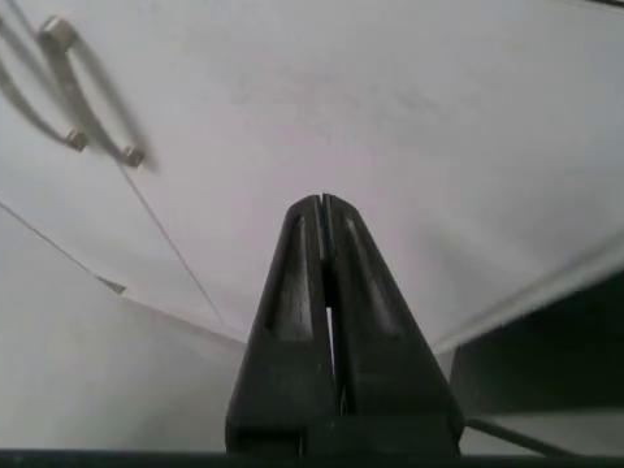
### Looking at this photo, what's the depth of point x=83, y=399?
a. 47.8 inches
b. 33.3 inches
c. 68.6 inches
b

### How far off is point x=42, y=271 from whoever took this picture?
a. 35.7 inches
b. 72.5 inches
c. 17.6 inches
a

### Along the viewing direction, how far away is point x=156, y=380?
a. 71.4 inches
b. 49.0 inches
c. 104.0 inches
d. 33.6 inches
d

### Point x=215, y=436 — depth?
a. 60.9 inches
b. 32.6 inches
b

